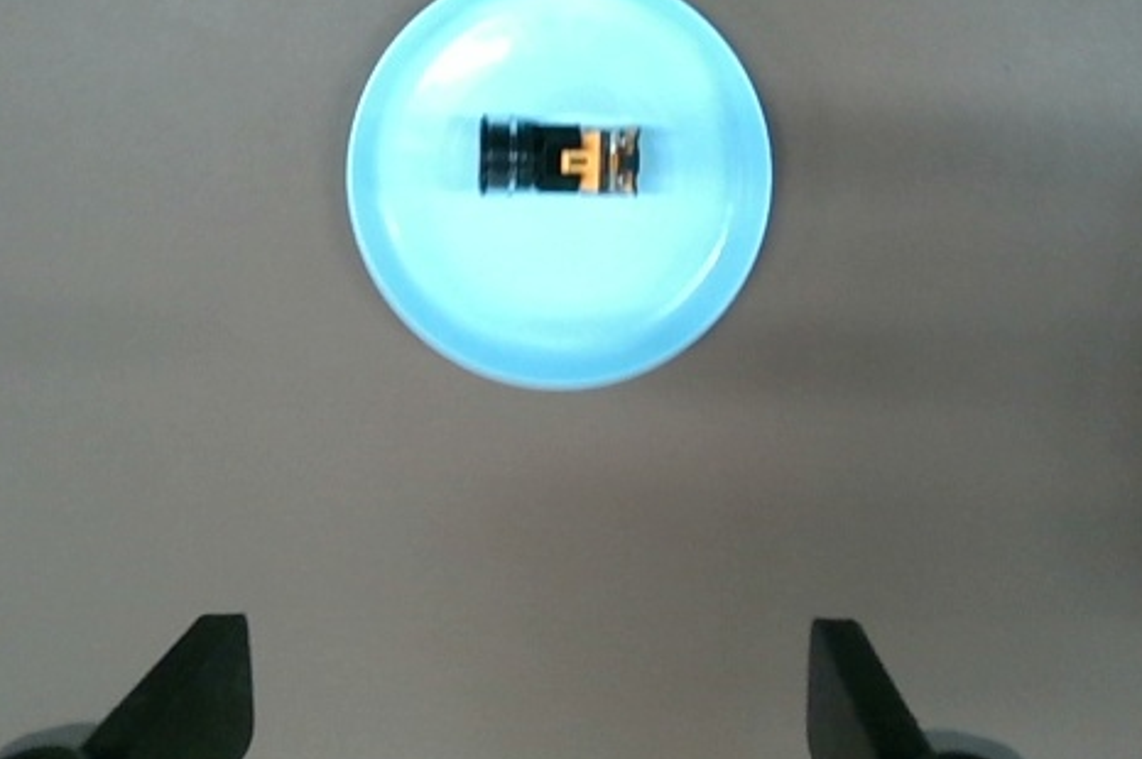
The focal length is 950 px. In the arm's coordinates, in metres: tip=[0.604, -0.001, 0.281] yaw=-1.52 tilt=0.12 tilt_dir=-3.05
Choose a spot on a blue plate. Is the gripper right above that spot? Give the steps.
Blue plate: at (540, 290)
Going straight down, the gripper lands at: (563, 321)
Error right in the image: about -0.010 m
Error up in the image: about 0.016 m
Image right, in the arm's axes = (cos(yaw), sin(yaw)) = (cos(-1.52), sin(-1.52)) = (0.051, -0.999)
Image up, in the arm's axes = (-sin(yaw), cos(yaw)) = (0.999, 0.051)
Move = error right * image right + error up * image up = -0.010 * (0.051, -0.999) + 0.016 * (0.999, 0.051) = (0.015, 0.011) m
Target = tip + move = (0.604, -0.001) + (0.015, 0.011) = (0.619, 0.010) m
Distance to move = sqrt(0.015^2 + 0.011^2) = 0.019 m
Lined up (within 0.02 m)? 0.019 < 0.02, so yes
